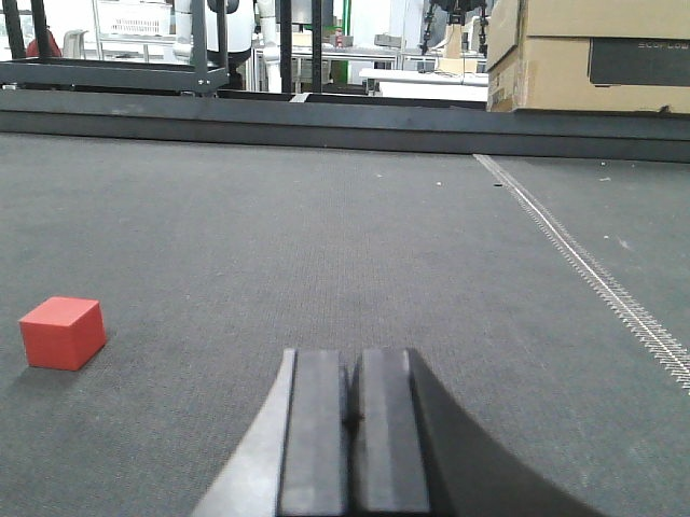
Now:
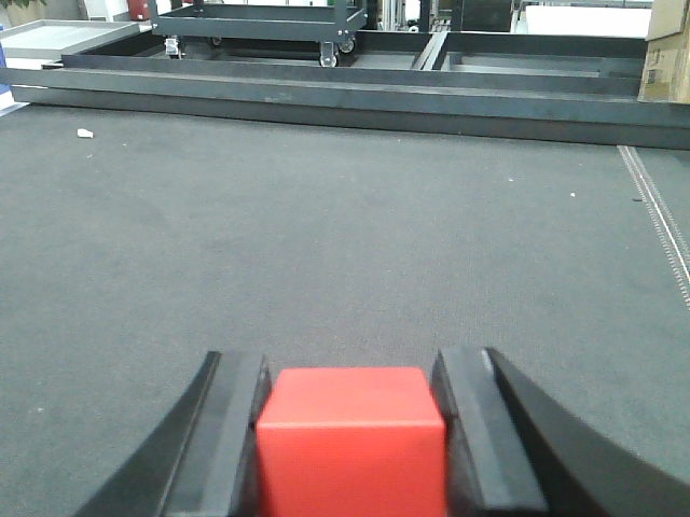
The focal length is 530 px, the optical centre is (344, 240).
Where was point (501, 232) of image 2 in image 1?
[374, 209]
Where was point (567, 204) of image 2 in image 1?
[435, 189]
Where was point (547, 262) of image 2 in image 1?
[422, 228]
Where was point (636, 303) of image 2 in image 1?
[513, 252]
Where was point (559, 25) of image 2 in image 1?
[409, 93]
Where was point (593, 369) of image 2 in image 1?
[482, 303]
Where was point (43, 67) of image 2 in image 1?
out of view
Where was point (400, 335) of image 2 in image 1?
[268, 290]
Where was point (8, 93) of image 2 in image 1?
out of view
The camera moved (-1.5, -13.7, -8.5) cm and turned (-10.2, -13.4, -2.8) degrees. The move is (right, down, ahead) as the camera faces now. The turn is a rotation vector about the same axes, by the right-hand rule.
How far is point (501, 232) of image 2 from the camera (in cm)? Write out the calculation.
Match in image 1: (374, 209)
Lens distortion: small
Corrected for the turn = (374, 209) rotated by (10.2, 13.4, 2.8) degrees = (509, 113)
Parallax in y = 113 - 232 = -119 px
Pixels from centre = 113 - 240 = -127 px
Depth = (focal length * move down - pixels from centre * move ahead) / parallax = (530 * (-13.7) - (-127) * (-8.5)) / (-119) = (-7261 - 1079.5) / (-119) = -8340.5 / (-119) = 70.1 cm
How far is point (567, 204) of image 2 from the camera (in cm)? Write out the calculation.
Match in image 1: (435, 189)
Lens distortion: small
Corrected for the turn = (435, 189) rotated by (10.2, 13.4, 2.8) degrees = (582, 91)
Parallax in y = 91 - 204 = -113 px
Pixels from centre = 91 - 240 = -149 px
Depth = (focal length * move down - pixels from centre * move ahead) / parallax = (530 * (-13.7) - (-149) * (-8.5)) / (-113) = (-7261 - 1266.5) / (-113) = -8527.5 / (-113) = 75.5 cm
